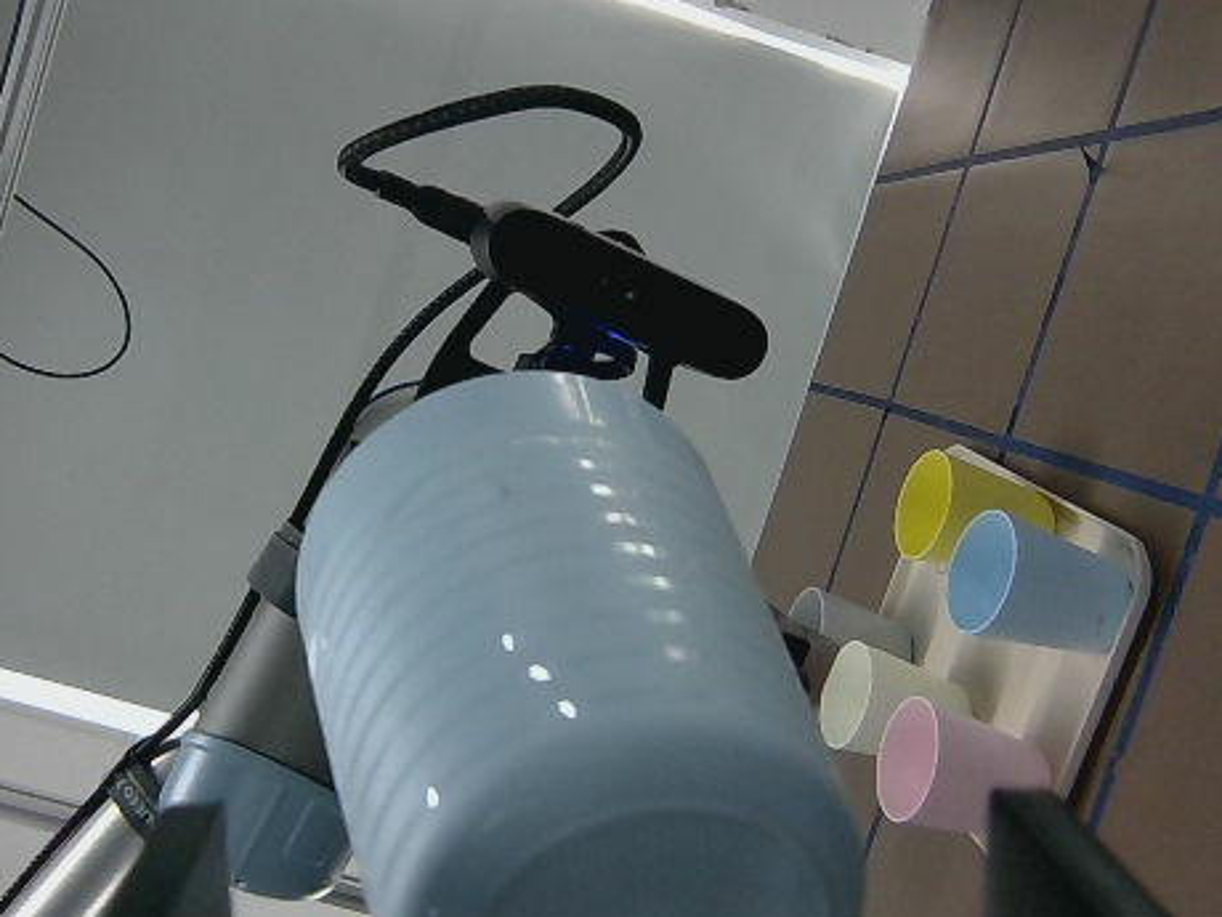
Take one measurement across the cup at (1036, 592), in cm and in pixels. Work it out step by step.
Physical size: about 6.2 cm
Edges: (1017, 639), (1059, 541)
Size in the image = sqrt((1059 - 1017)^2 + (639 - 541)^2) = 107 px
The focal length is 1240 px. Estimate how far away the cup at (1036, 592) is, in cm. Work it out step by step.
Depth = focal length * physical size / size in the image = 1240 * 6.2 / 107 = 71.9 cm
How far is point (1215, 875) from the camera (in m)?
0.600
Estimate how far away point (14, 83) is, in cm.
135.9
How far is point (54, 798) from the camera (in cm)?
145.8
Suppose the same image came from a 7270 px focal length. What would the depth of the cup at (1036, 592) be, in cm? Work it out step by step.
Depth = focal length * physical size / size in the image = 7270 * 6.2 / 107 = 421.3 cm
